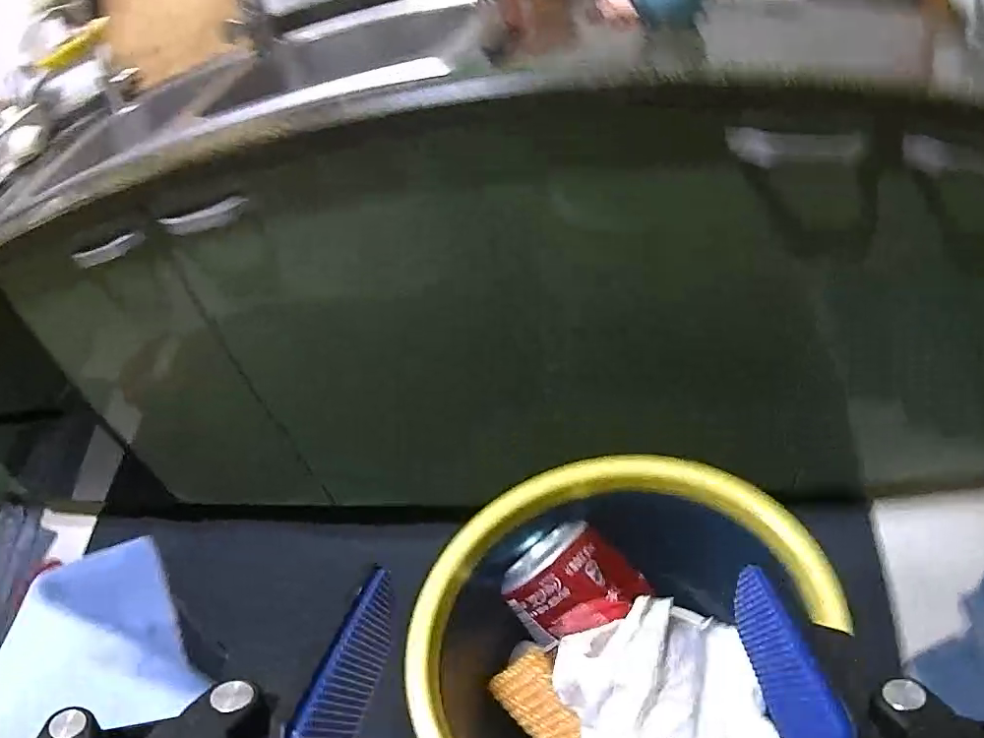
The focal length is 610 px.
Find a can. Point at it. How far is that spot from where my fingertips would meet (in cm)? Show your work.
Where the fingertips would meet: at (556, 582), depth ≈ 13.1 cm
Can: at (566, 582), depth ≈ 33.3 cm
Ahead = object depth - fingertip depth = 33.3 - 13.1 = 20.2 cm
Right of the fingertips ≈ 0.5 cm
Down from the fingertips ≈ 5.4 cm
Total distance = √(ahead² + right² + down²) = √(20.2² + 0.5² + 5.4²) = 20.9 cm
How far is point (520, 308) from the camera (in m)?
0.682
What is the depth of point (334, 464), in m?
0.977
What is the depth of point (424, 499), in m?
1.062
